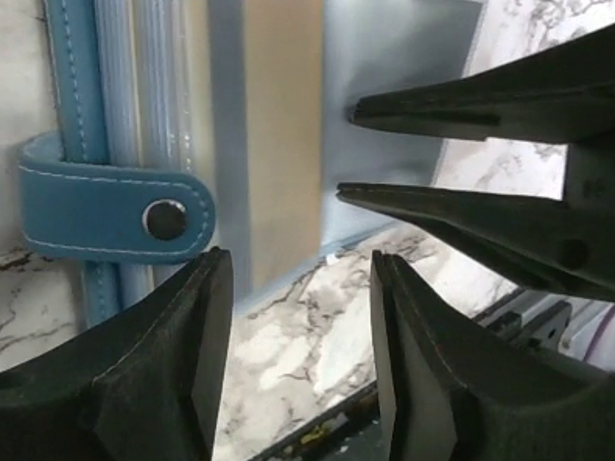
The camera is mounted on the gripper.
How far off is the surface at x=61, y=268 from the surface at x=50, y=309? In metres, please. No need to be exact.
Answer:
Looks like 0.01 metres.
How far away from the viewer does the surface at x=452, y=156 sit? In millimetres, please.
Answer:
293 millimetres, roughly.
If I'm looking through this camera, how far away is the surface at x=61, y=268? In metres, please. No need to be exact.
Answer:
Its depth is about 0.15 metres.
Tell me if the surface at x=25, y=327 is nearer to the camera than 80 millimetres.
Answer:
no
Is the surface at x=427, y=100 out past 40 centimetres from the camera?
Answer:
no
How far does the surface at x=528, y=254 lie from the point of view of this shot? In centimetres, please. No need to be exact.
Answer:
Approximately 16 centimetres.
